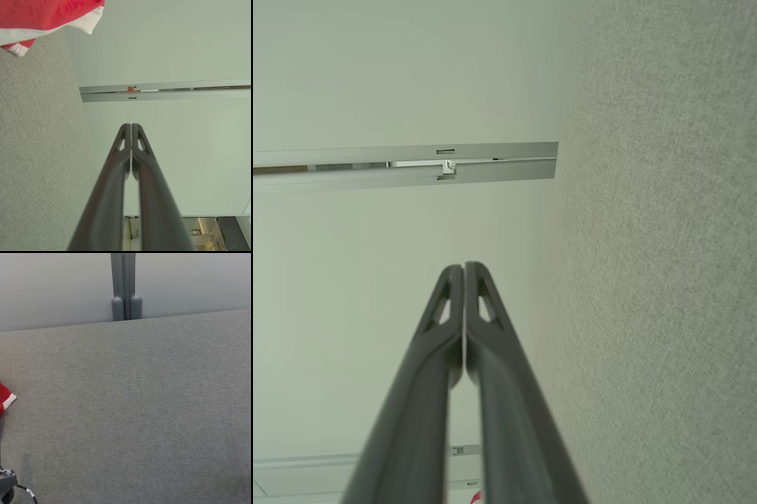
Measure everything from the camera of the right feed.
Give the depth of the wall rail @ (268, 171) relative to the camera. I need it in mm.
I'd say 681 millimeters.
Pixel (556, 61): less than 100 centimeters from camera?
Yes
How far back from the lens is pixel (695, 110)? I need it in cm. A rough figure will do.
I'd estimate 20 centimeters.
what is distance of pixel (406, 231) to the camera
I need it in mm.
It's roughly 784 millimeters from the lens.
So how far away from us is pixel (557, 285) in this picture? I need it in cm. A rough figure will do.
Maybe 42 centimeters.
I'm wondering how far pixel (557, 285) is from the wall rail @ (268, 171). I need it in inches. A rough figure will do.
Straight line: 24 inches.
